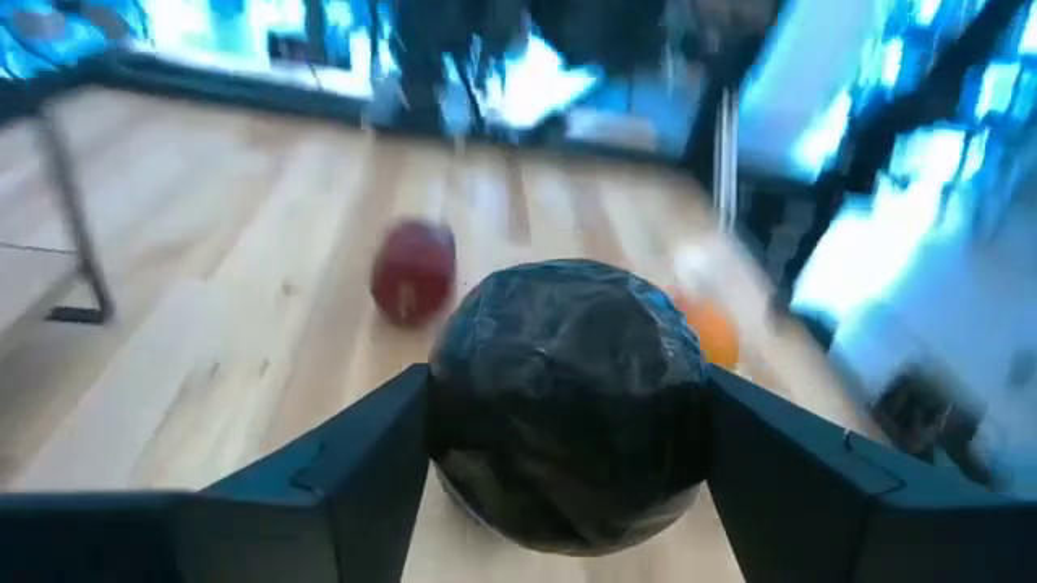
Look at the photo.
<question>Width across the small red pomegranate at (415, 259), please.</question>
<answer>~0.05 m</answer>
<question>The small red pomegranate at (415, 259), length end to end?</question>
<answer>~0.08 m</answer>
